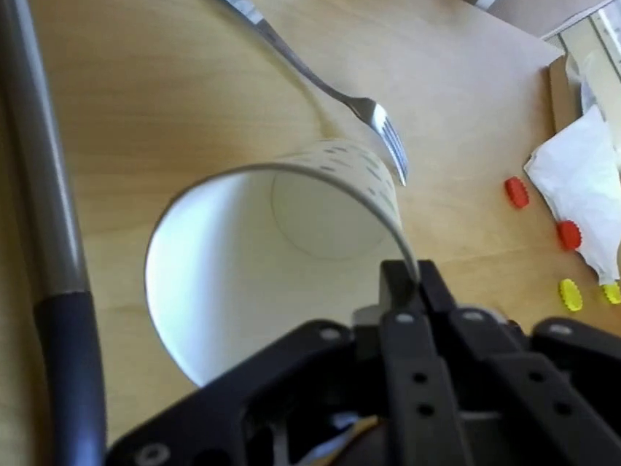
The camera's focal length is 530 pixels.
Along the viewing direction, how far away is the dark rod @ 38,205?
19.1 cm
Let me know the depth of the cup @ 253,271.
21.1 cm
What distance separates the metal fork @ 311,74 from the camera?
36.2 cm
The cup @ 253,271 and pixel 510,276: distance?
30.0 cm
